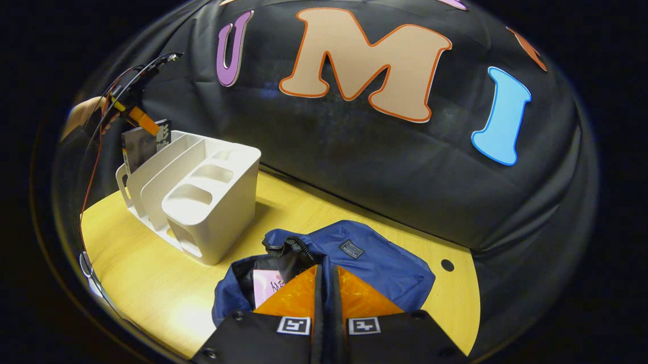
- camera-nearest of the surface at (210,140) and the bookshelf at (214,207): the bookshelf at (214,207)
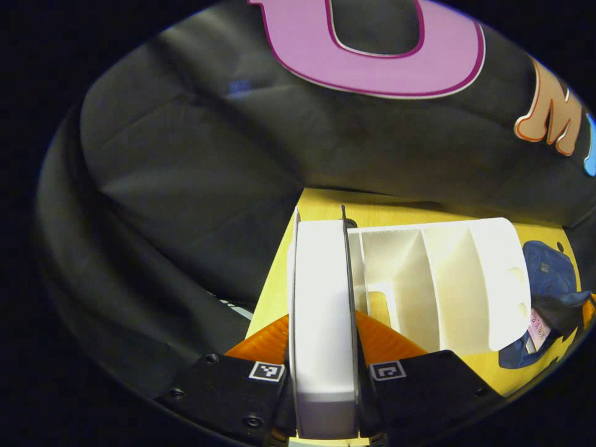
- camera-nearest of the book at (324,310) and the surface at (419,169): the book at (324,310)
